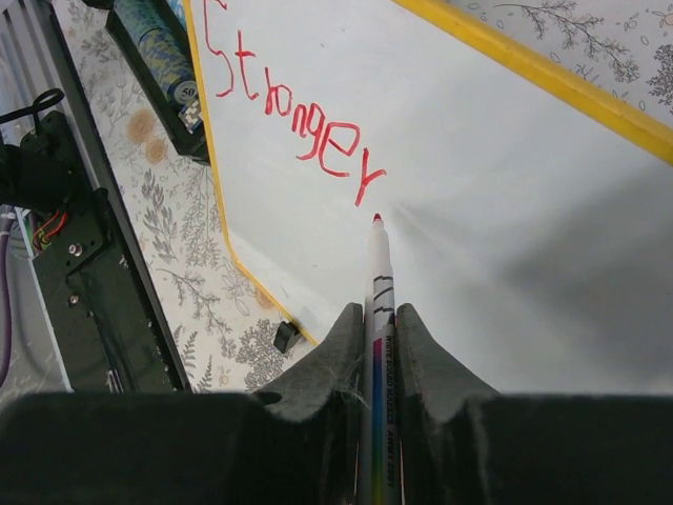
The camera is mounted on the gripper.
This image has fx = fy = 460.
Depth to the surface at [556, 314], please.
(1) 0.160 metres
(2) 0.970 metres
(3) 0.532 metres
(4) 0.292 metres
1
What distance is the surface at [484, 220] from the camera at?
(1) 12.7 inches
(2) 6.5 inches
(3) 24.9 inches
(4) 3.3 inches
2
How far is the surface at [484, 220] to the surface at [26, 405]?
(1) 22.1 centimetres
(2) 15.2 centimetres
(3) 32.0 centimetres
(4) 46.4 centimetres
2
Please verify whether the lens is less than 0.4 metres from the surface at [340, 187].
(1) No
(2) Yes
2
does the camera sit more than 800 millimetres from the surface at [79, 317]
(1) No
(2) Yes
1
